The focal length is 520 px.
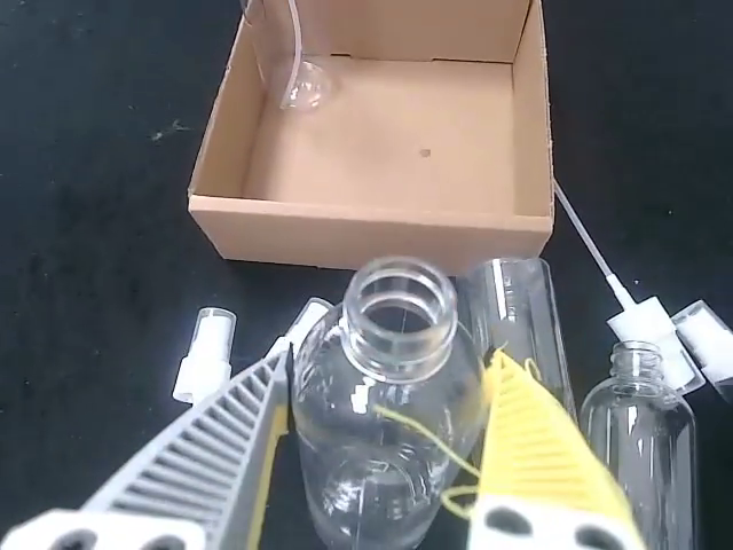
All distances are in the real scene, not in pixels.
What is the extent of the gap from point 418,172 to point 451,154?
0.022m

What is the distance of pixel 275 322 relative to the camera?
25.9 centimetres

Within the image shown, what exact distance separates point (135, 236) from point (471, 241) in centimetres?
18.1

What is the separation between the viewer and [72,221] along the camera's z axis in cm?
29.4

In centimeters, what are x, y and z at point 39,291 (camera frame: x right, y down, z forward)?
(-16.7, 1.4, 27.7)

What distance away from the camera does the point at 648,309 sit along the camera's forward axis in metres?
0.239

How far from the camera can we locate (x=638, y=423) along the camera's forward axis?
0.700 feet

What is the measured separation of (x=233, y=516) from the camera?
0.264 feet

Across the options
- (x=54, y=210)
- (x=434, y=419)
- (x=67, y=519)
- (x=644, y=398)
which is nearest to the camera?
(x=67, y=519)

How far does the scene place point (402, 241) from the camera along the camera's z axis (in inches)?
9.22

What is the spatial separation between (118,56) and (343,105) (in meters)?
0.158

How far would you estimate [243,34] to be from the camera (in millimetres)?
281

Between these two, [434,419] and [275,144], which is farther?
[275,144]

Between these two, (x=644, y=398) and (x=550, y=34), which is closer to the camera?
(x=644, y=398)

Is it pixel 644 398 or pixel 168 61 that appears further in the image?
pixel 168 61

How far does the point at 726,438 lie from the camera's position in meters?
0.224

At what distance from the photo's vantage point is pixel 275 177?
11.59 inches

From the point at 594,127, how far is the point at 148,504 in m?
0.296

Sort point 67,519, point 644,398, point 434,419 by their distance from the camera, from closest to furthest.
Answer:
point 67,519
point 434,419
point 644,398

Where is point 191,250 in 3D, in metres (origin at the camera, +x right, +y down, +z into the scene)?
(-0.087, -0.008, 0.280)

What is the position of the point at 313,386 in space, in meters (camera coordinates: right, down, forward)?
(-0.009, 0.026, 0.114)

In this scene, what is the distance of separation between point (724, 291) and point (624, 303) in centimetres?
4.9

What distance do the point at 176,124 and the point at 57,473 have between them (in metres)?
0.200
